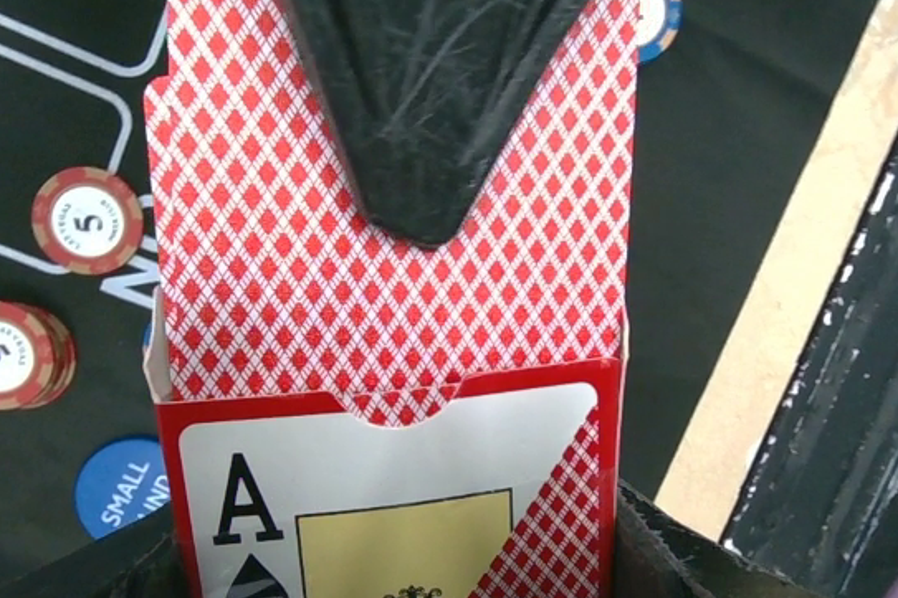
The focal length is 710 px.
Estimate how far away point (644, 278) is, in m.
0.30
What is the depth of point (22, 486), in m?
0.28
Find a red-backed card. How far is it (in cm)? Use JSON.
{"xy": [387, 410], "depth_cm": 9.6}
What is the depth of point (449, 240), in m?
0.09
